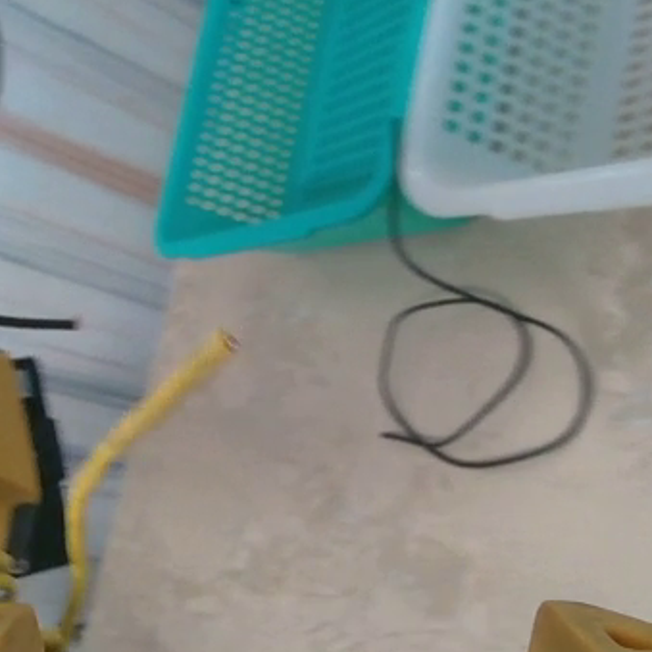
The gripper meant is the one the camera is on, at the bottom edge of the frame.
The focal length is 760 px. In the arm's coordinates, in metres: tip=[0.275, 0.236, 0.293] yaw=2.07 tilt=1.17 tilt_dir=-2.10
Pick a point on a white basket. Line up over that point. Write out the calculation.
White basket: pixel (624, 56)
Where the gripper would land: right of the picture
Offset right in the picture ≈ -0.038 m
Offset up in the picture ≈ 0.311 m
Picture right, in the arm's axes = (cos(yaw), sin(yaw)) = (cos(2.07), sin(2.07)) = (-0.479, 0.878)
Picture up, in the arm's axes = (-sin(yaw), cos(yaw)) = (-0.878, -0.479)
Move = offset right * picture right + offset up * picture up = -0.038 * (-0.479, 0.878) + 0.311 * (-0.878, -0.479) = (-0.255, -0.182) m
Goal = tip + move = (0.275, 0.236) + (-0.255, -0.182) = (0.020, 0.054) m
Distance to move = sqrt((-0.255)^2 + (-0.182)^2) = 0.313 m
Lined up before the move (within 0.02 m)? 0.313 >= 0.02, so no
